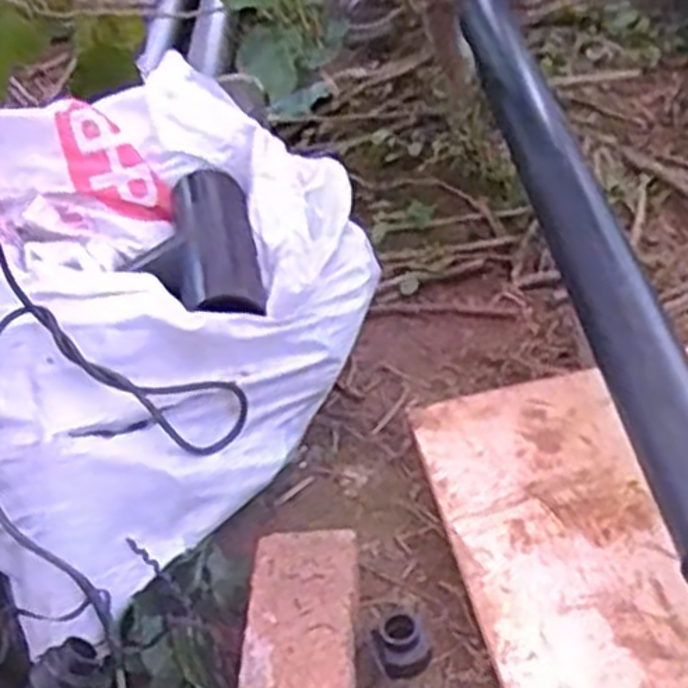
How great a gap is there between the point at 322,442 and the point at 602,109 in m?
0.893

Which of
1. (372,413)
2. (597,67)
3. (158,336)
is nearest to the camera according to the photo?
(158,336)

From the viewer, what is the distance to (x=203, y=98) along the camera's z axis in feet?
4.184

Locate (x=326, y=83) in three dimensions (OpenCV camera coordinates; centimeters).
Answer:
(-3.6, -51.1, 191.7)

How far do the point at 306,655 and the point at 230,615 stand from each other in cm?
13.6

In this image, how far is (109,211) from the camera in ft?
3.812

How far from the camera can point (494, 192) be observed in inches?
60.10

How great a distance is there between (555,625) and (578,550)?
9.6 centimetres

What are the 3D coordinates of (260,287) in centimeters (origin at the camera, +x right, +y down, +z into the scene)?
(-9.4, -6.3, 108.1)

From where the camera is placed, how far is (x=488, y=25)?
1.576 metres

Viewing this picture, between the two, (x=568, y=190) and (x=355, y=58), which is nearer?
(x=568, y=190)

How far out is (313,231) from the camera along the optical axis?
3.603ft

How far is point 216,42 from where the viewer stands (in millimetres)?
2072

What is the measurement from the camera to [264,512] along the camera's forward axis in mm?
1122

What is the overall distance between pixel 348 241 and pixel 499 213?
455 mm

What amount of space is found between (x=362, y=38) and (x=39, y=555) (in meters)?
1.561

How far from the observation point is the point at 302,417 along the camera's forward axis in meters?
1.084

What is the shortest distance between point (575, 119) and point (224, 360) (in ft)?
3.152

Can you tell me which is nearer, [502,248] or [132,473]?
[132,473]

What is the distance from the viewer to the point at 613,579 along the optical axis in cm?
94.9

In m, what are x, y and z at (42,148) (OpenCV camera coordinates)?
(-0.383, -0.247, 1.219)

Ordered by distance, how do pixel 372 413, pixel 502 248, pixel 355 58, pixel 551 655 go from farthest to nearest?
1. pixel 355 58
2. pixel 502 248
3. pixel 372 413
4. pixel 551 655
